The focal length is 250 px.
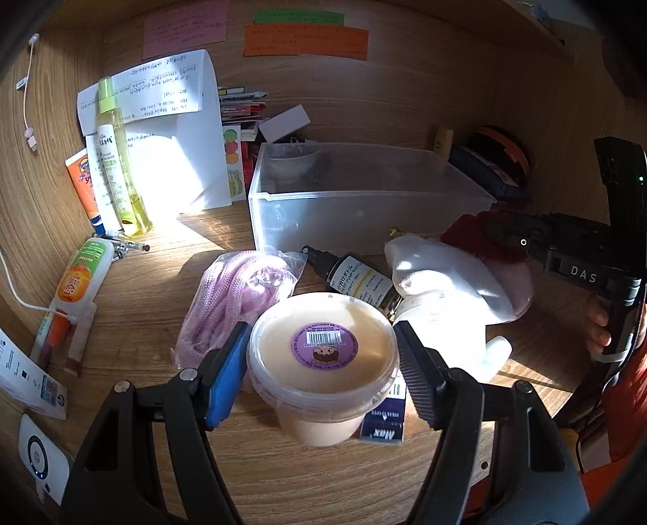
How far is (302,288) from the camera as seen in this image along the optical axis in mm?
219

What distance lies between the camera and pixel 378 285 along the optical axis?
17.1 centimetres

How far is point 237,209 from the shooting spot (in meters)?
0.315

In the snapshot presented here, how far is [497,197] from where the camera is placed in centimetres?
34.6

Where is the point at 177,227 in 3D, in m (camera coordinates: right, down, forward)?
(-0.191, -0.045, 0.282)

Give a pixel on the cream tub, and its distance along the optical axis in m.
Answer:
(322, 362), 0.099 m

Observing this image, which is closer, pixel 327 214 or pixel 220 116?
pixel 327 214

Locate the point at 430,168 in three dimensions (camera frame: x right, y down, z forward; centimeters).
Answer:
(16.3, -14.4, 34.0)

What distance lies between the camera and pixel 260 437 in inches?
4.81

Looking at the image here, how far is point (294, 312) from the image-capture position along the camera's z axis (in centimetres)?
11.3

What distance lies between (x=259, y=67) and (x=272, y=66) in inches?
0.80

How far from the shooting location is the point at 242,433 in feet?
0.402

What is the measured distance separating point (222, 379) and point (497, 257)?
20.2 cm

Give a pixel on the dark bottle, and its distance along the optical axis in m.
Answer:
(356, 279), 0.178 m

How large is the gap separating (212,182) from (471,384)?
336mm

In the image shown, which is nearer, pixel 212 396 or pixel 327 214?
pixel 212 396

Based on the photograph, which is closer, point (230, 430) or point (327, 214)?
point (230, 430)

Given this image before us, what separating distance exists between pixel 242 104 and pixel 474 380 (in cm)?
33.6

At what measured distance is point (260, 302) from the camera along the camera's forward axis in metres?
0.179
